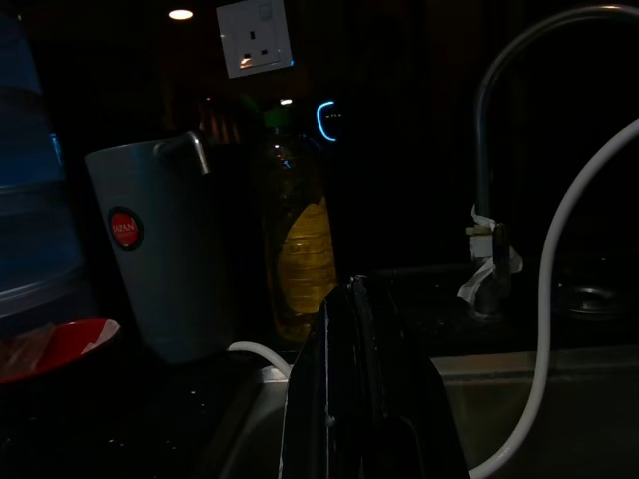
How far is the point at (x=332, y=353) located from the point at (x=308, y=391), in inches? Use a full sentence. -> Measured point to point, the point at (x=332, y=353) and the point at (x=308, y=391) are 0.3 inches apart.
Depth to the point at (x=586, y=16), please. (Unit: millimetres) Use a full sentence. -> Relative to the camera, the point at (x=586, y=16) sits at a depth of 347 millimetres.
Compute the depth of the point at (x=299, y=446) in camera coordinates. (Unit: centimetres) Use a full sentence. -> The point at (x=299, y=446) sits 6.2 centimetres from the camera.
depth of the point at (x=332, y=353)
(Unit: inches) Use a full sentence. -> Along the camera's viewing axis, the point at (x=332, y=353) is 3.0 inches out.
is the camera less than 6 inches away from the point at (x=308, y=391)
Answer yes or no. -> Yes
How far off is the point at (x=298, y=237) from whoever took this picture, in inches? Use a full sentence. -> The distance from the camera to the point at (x=298, y=237) is 18.0 inches.
